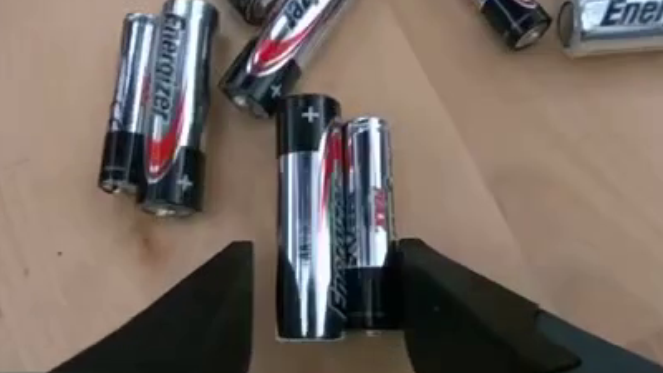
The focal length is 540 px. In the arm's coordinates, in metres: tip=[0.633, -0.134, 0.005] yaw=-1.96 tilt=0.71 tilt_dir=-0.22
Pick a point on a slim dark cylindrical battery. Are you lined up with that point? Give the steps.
Slim dark cylindrical battery: pixel (309, 284)
Spot straight below the gripper: (335, 264)
Gap right in the picture ≈ -0.004 m
Gap up in the picture ≈ -0.005 m
Picture right, in the arm's axes = (cos(yaw), sin(yaw)) = (cos(-1.96), sin(-1.96)) = (-0.379, -0.925)
Picture up, in the arm's axes = (-sin(yaw), cos(yaw)) = (0.925, -0.379)
Move = gap right * picture right + gap up * picture up = -0.004 * (-0.379, -0.925) + (-0.005) * (0.925, -0.379) = (-0.003, 0.006) m
Goal = tip + move = (0.633, -0.134) + (-0.003, 0.006) = (0.630, -0.128) m
Distance to move = sqrt((-0.003)^2 + 0.006^2) = 0.007 m
Lined up (within 0.02 m)? 0.007 < 0.02, so yes
